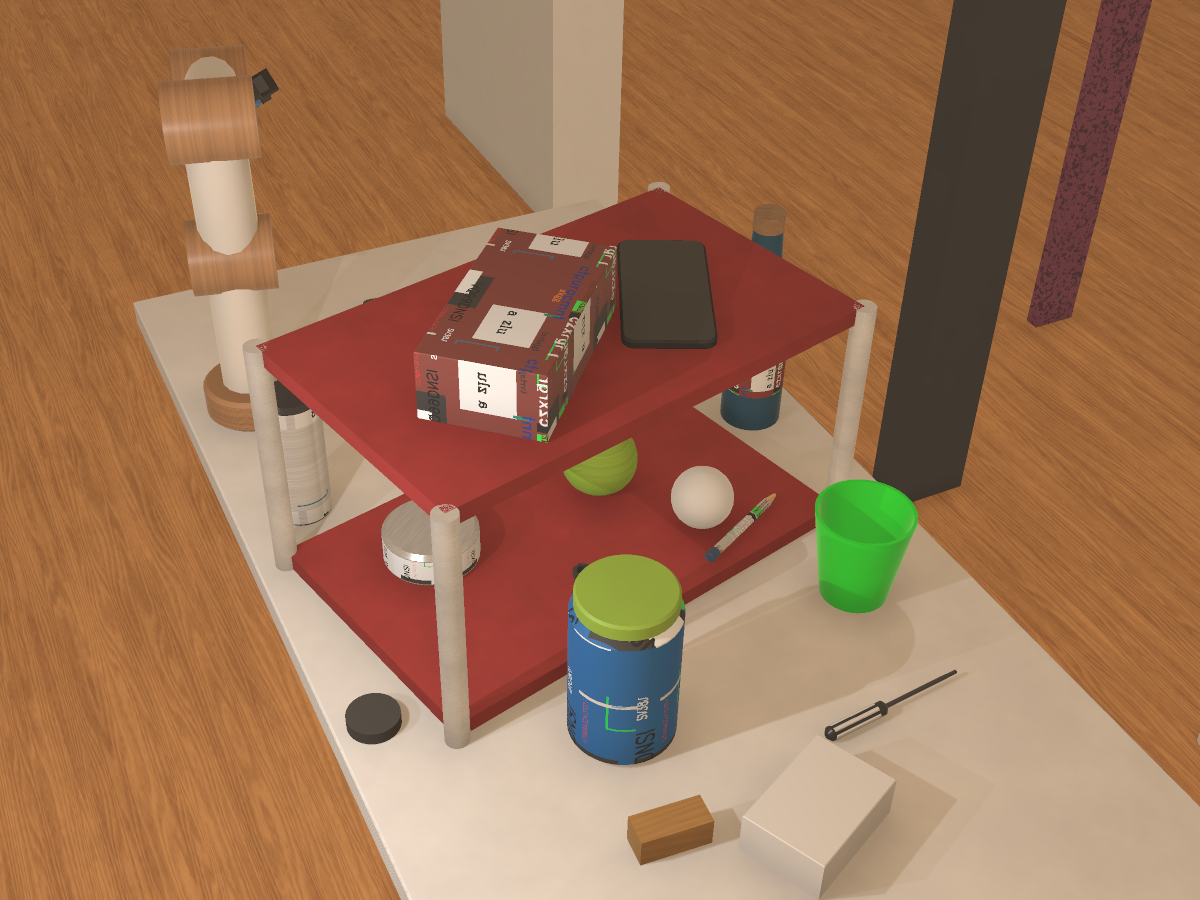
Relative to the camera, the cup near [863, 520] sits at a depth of 132 centimeters.
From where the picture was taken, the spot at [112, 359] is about 311 centimeters away.
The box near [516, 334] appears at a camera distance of 111 centimeters.
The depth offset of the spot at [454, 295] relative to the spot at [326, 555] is -18 centimeters.
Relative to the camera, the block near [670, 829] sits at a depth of 109 centimeters.
